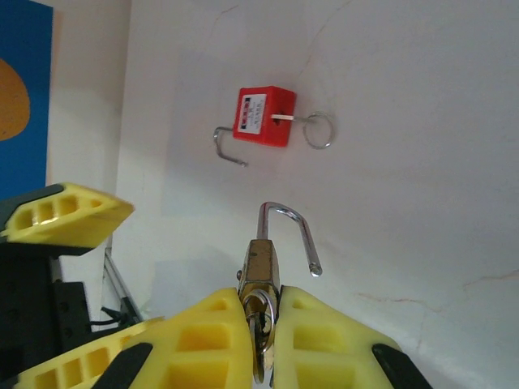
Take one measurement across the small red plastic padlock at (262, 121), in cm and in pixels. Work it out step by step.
True size: about 3.7 cm
Edges: (259, 143), (268, 87)
Apparent size = sqrt((268 - 259)^2 + (143 - 87)^2) = 57 px
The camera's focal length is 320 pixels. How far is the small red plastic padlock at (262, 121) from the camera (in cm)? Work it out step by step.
Distance = focal length * true size / apparent size = 320 * 3.7 / 57 = 20.8 cm
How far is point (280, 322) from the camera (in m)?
0.07
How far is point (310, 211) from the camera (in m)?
0.20
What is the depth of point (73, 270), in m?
0.72
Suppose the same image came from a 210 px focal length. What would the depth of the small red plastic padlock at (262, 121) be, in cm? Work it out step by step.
Distance = focal length * true size / apparent size = 210 * 3.7 / 57 = 13.6 cm
